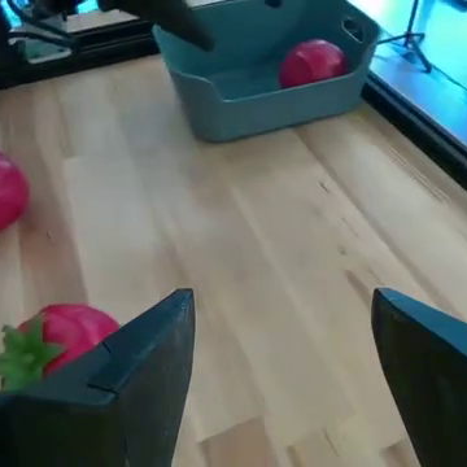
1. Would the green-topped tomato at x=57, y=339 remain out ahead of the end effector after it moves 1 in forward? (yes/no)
Yes.
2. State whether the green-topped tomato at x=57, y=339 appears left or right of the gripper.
left
